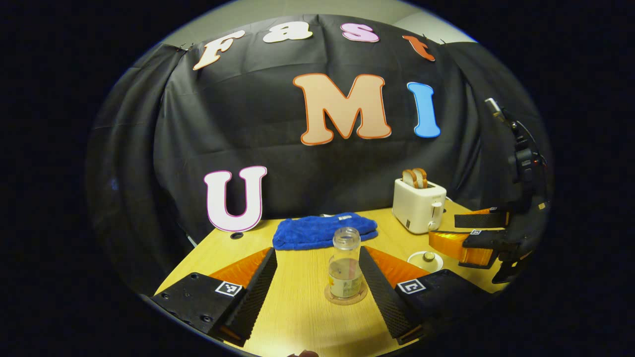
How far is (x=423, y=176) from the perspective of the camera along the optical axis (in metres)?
0.45

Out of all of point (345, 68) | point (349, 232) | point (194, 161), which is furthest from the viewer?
point (194, 161)

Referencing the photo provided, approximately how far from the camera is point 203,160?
543mm

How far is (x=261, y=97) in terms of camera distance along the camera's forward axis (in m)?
0.48

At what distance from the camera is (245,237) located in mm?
500

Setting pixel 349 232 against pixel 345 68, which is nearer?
pixel 349 232

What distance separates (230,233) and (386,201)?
2.182 feet

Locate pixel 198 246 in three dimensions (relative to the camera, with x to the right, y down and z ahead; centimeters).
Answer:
(-42.9, 26.6, 40.7)

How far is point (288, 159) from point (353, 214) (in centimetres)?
33.6

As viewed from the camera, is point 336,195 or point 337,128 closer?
point 337,128

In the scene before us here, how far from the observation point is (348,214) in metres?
0.58

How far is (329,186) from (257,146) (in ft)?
1.06

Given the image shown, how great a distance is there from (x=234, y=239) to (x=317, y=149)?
477mm

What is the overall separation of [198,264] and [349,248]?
0.46 metres

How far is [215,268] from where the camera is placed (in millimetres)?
312

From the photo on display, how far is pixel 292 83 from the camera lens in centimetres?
46.7

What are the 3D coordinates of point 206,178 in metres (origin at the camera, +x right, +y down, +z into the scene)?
(-0.475, -0.015, 0.561)

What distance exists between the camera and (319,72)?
1.500ft

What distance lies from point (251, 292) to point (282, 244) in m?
0.39

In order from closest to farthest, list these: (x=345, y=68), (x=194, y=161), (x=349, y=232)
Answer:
(x=349, y=232) → (x=345, y=68) → (x=194, y=161)

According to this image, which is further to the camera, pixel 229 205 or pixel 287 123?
pixel 229 205

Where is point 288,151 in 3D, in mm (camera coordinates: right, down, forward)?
(-103, -120, 556)

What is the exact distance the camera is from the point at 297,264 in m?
0.36
